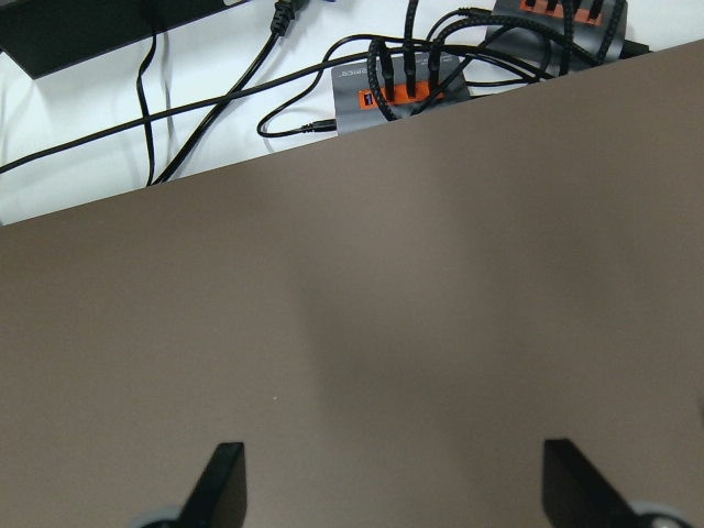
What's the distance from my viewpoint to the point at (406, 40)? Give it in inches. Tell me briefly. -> The range from the camera to the point at (406, 40) is 12.6 in.
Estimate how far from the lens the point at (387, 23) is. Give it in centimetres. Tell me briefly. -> The estimated depth of the point at (387, 23) from the camera is 40.7 cm.
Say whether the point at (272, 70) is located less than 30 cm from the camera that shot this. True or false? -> False
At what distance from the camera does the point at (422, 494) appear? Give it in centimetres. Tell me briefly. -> Seen from the camera, the point at (422, 494) lies at a depth of 23.2 cm.
